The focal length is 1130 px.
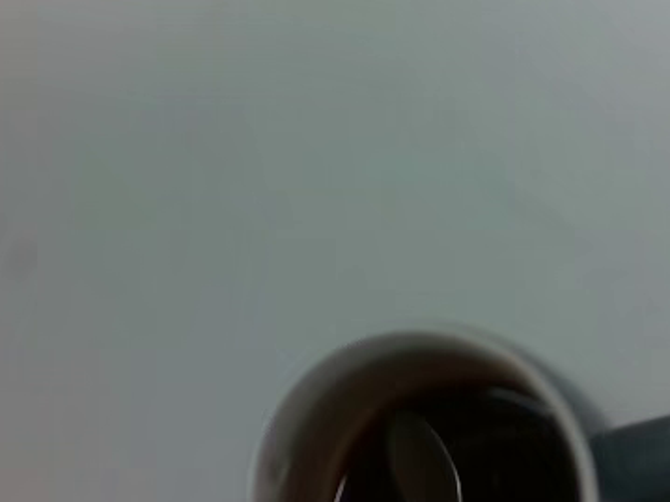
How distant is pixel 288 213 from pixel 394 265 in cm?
4.2

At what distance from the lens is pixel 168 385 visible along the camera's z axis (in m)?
0.380

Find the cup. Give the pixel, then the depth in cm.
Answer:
(295, 452), 29.4 cm

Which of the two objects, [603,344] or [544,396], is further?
[603,344]

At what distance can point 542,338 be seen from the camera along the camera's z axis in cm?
34.9

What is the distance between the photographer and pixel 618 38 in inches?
14.60

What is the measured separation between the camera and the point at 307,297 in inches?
14.76

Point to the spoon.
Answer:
(443, 497)

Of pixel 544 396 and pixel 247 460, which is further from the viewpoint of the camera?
pixel 247 460

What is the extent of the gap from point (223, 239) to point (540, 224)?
10.7cm

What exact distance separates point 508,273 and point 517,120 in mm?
52

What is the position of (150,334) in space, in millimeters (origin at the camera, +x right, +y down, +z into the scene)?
(-63, 29, 388)

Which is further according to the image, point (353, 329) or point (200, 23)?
point (200, 23)

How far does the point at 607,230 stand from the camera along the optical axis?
35.3 centimetres

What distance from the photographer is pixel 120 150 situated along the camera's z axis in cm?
41.3

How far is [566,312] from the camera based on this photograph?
349mm

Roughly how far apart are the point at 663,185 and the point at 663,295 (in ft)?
0.113

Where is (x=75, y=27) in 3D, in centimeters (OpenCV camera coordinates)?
(-10.1, -8.8, 43.6)

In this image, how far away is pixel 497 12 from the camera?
1.266 ft
